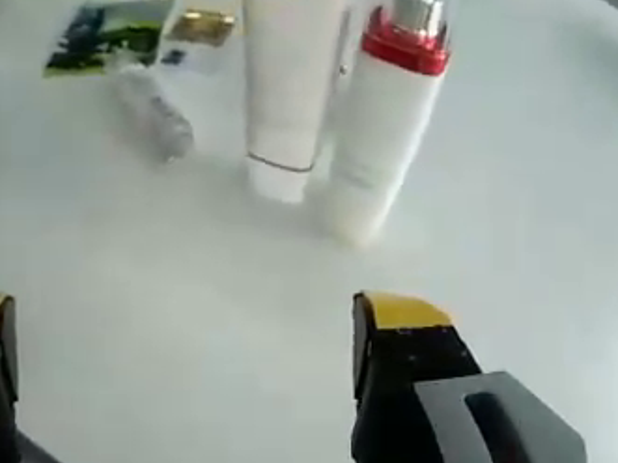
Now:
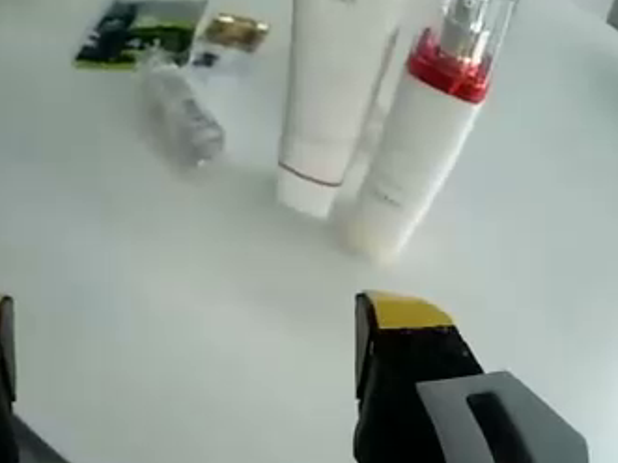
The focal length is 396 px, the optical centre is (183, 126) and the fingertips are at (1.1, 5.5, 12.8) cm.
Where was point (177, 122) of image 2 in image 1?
[147, 120]
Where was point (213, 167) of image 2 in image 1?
[185, 161]
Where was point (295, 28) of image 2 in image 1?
[247, 17]
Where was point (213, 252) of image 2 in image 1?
[189, 247]
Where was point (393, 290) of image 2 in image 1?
[390, 289]
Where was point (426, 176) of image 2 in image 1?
[394, 154]
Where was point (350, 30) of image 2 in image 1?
[300, 14]
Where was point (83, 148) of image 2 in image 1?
[58, 153]
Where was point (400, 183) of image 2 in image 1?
[369, 164]
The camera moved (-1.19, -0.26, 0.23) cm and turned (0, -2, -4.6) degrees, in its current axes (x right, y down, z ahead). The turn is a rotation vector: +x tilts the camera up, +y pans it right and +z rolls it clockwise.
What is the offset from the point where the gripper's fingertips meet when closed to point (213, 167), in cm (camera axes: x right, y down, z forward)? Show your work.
Same point in image 1: (185, 161)
Lens distortion: small
Without the rotation = (185, 161) rotated by (0, 2, 4.6) degrees = (196, 162)
Disparity in x = 196 - 213 = -17 px
Pixels from centre = 196 - 183 = 13 px
Depth = (focal length · move right - pixels from centre · move ahead) / disparity = (396 · (-1.19) - 13 · 0.23) / (-17) = (-471.24 - 2.99) / (-17) = -474.23 / (-17) = 27.9 cm
Right of the camera = (x - centre x) · depth / focal length = (213 - 183) · 27.9 / 396 = 2.1 cm
Down from the camera = (y - centre y) · depth / focal length = (167 - 126) · 27.9 / 396 = 2.9 cm
From the fingertips = (right, down, depth) - fingertips = (2.1, 2.9, 27.9) - (1.1, 5.5, 12.8) = (1.0, -2.6, 15.1) cm
Between the fingers? no
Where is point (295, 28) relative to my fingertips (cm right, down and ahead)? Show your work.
Same point in image 1: (247, 17)
Lens distortion: too large to triangulate
Estimated depth ≈ 17.3 cm
Right of the camera ≈ 5.1 cm
Down from the camera ≈ -4.5 cm
From the fingertips = (right, down, depth) - fingertips = (5.1, -4.5, 17.3) - (1.1, 5.5, 12.8) = (4.0, -10.0, 4.5) cm
Between the fingers? no
